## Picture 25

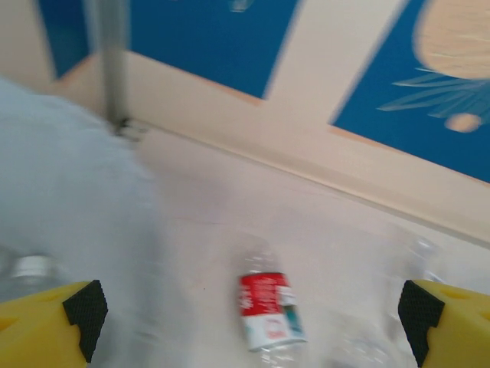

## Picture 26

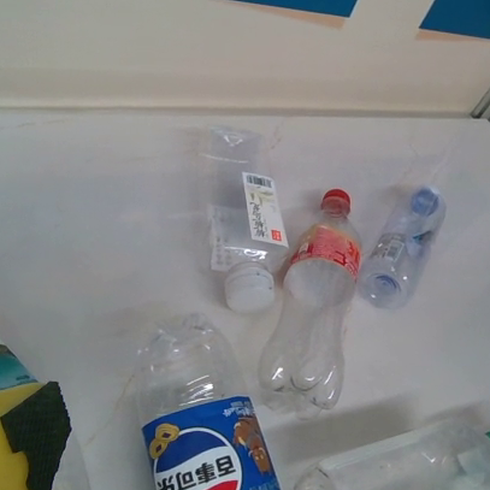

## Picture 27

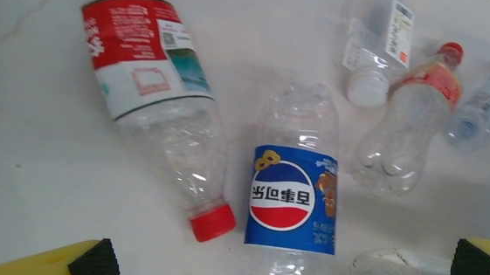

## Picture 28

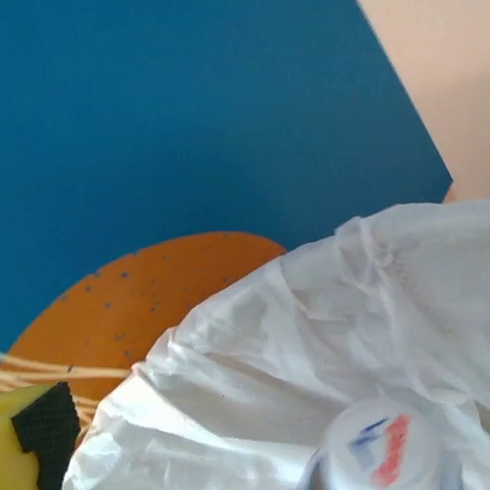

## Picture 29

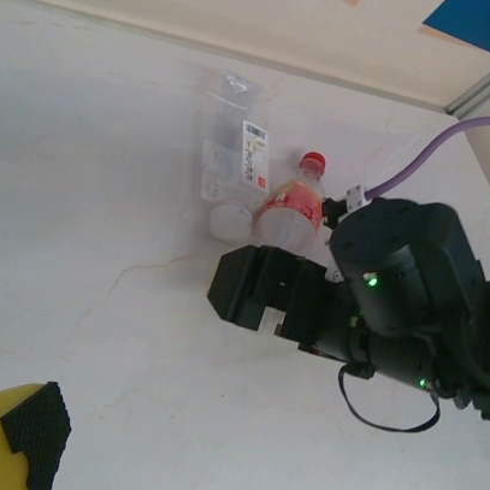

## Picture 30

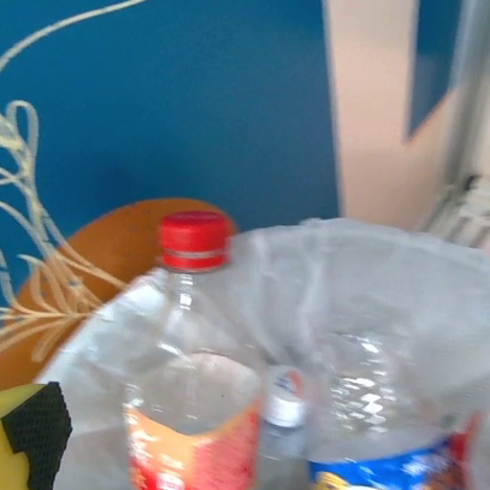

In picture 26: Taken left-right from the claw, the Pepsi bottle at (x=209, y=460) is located 4.8 cm to the left.
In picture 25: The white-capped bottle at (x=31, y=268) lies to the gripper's left.
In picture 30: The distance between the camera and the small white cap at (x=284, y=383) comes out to 27.1 cm.
